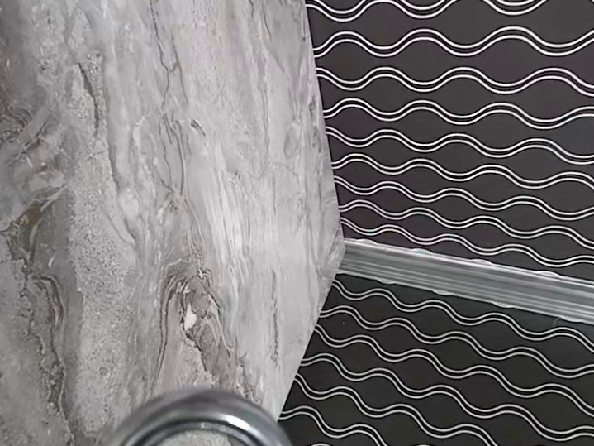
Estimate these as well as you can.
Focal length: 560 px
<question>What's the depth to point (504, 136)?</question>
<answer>Depth: 67.7cm.</answer>
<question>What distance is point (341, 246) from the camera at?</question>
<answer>Estimated at 83.4cm.</answer>
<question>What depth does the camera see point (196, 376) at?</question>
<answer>Point (196, 376) sits about 47.8cm away.</answer>
